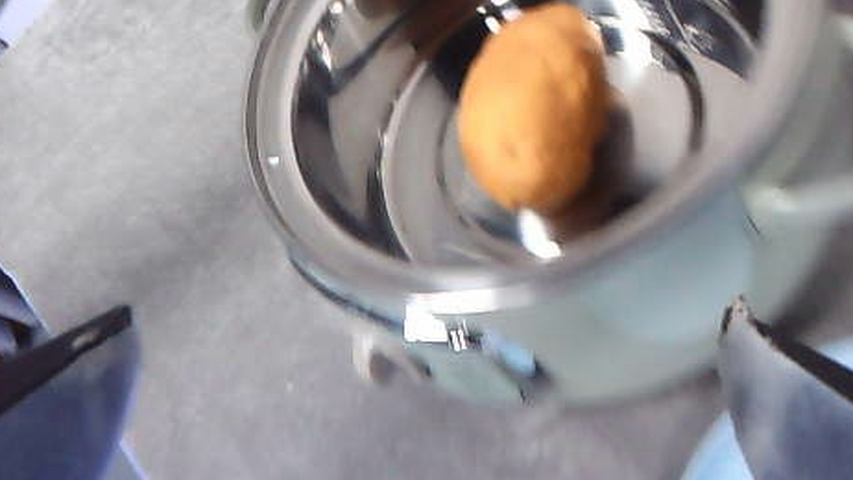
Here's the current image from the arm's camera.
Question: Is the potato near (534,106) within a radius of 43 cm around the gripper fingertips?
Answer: yep

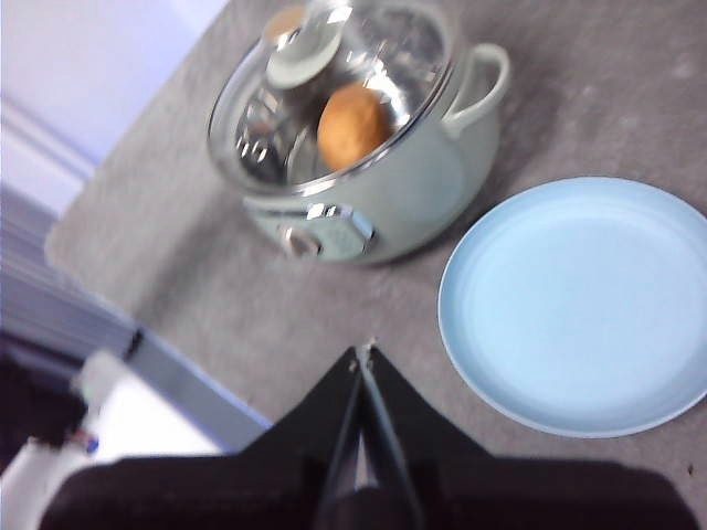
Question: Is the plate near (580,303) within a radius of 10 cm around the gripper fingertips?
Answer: nope

